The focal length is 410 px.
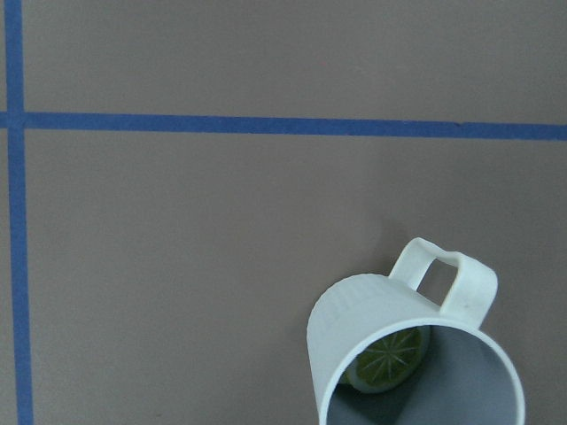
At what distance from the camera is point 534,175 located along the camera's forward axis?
0.829ft

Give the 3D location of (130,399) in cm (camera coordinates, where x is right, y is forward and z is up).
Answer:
(-9.5, 25.5, -11.5)

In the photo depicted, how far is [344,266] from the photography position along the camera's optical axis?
25.3 centimetres

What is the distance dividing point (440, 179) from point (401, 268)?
0.197 ft

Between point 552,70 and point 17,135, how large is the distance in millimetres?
323

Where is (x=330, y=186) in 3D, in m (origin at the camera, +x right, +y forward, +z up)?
(0.028, 0.250, 0.017)

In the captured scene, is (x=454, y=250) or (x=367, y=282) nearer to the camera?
(x=367, y=282)

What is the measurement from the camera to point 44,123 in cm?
24.2

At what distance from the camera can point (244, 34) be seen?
0.24m

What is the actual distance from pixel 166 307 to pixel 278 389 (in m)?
0.09

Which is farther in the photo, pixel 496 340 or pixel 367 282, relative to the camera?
pixel 496 340

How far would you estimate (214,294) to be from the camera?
0.827 ft

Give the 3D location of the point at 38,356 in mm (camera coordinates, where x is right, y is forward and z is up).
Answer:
(-151, 252, -87)

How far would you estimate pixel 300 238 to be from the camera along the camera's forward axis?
251 millimetres

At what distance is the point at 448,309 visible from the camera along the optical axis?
172 millimetres

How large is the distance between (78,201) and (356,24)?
0.20m

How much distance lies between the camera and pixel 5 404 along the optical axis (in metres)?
0.25

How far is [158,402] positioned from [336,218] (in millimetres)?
159

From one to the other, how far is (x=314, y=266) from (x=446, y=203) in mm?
90

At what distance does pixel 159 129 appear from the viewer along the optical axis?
244mm
